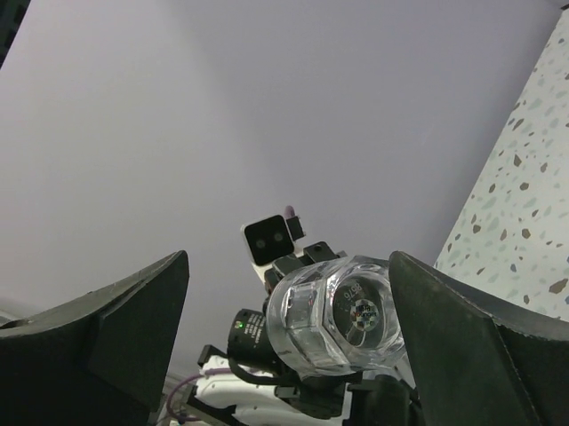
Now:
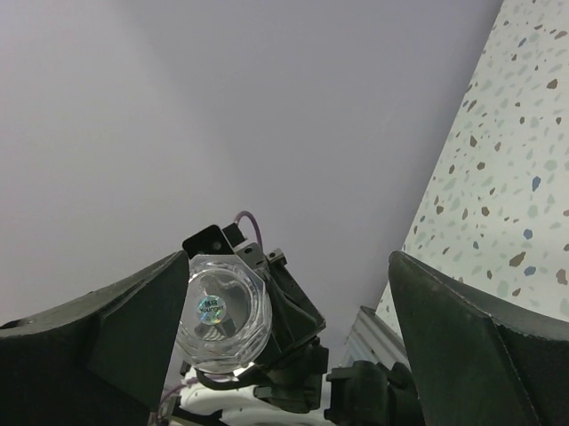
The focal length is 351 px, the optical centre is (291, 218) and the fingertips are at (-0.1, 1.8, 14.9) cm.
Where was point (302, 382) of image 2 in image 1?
[332, 388]
